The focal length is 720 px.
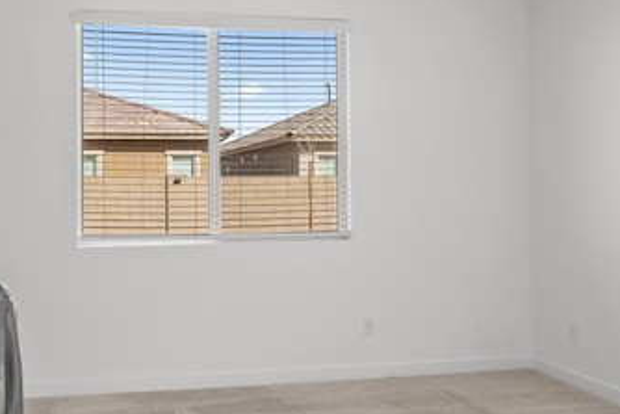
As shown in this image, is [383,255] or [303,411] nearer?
[303,411]

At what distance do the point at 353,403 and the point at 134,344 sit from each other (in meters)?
1.36

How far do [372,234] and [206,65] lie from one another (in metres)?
1.55

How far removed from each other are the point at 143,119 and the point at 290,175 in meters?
1.03

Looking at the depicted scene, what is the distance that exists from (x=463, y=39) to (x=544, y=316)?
76.3 inches

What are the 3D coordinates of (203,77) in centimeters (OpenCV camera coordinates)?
(-69, -84, 460)

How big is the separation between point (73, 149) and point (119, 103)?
42cm

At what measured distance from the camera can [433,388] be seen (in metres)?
4.63

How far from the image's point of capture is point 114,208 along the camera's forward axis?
4428 millimetres

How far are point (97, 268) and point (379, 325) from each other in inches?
74.1

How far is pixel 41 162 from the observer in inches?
165

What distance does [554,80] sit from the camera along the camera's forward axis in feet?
16.2

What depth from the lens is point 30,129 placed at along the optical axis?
4162 mm

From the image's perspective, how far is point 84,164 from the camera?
4.36 meters

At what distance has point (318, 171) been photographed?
485 centimetres

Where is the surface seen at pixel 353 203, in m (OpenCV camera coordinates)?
(0.28, -0.03, 4.83)

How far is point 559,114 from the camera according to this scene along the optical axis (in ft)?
16.0

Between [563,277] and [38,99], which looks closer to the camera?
[38,99]

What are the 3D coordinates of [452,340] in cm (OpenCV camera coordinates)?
(93, 89, 505)

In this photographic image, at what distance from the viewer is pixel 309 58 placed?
4.80 meters
